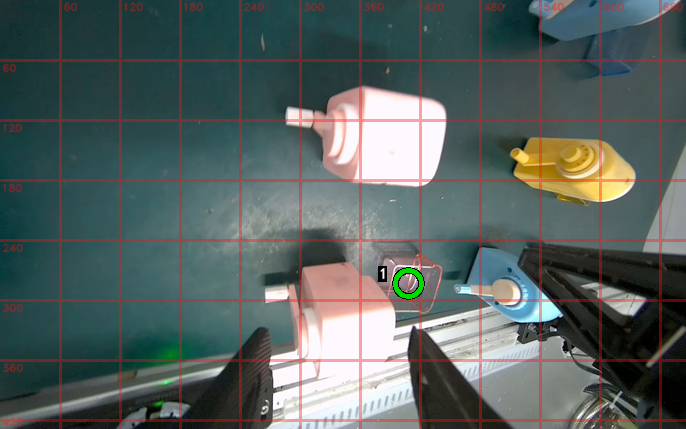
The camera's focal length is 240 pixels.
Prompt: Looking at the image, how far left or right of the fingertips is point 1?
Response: Right: 0.080 m.

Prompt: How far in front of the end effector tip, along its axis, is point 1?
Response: 0.155 m.

